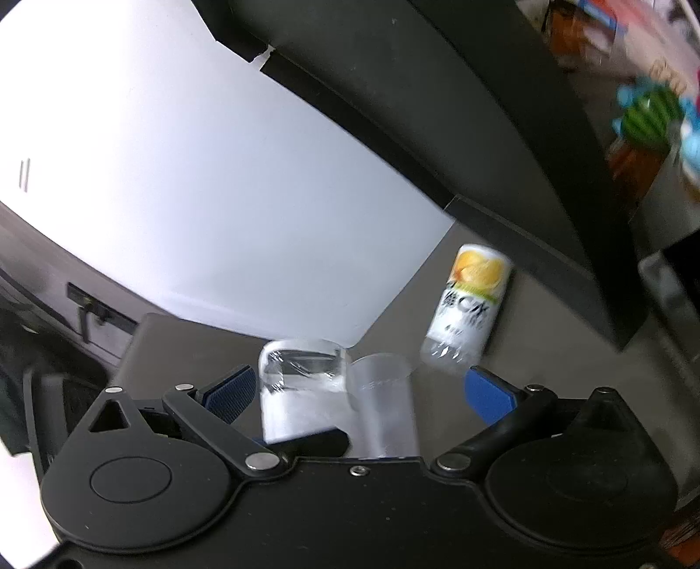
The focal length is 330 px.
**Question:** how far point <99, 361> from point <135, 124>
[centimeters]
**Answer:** 63.6 cm

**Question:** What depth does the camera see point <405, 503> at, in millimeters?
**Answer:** 47 mm

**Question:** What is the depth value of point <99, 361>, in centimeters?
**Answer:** 65.0 cm

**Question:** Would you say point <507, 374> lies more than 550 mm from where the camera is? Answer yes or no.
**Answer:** no

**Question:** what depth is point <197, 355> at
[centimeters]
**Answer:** 48.4 cm

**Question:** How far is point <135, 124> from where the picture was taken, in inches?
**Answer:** 13.6 in

